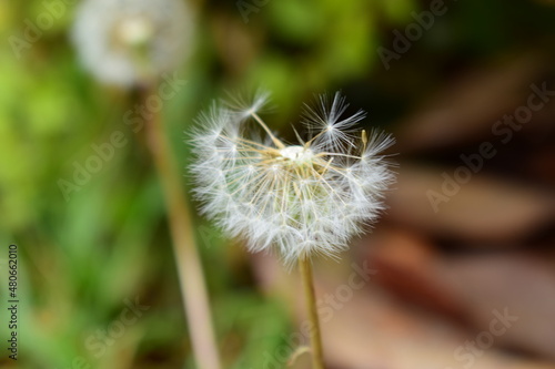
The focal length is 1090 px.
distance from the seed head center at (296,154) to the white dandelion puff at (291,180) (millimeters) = 7
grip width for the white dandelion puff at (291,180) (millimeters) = 40
